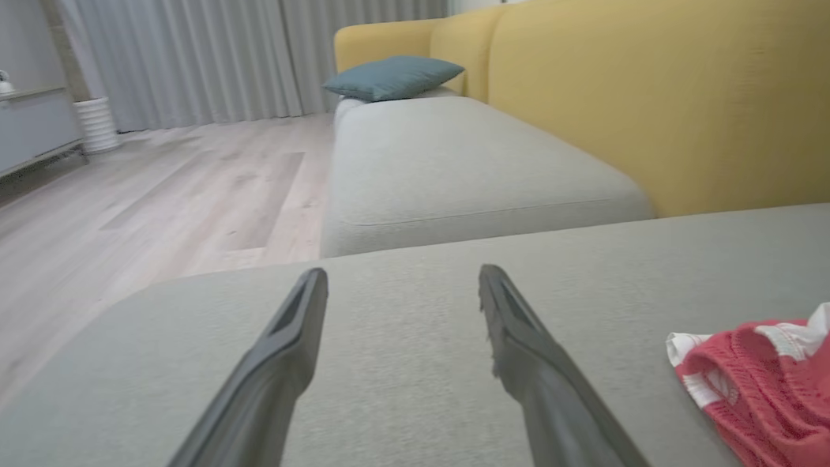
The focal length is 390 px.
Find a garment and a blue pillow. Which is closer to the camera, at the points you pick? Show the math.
Garment: pixel (812, 394), depth: about 18.2 cm
Blue pillow: pixel (394, 73), depth: about 162.1 cm
Compare the depths: 18.2 < 162.1
Closer to the camera: garment
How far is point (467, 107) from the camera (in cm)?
127.8
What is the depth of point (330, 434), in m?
0.23
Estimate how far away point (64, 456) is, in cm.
23.5
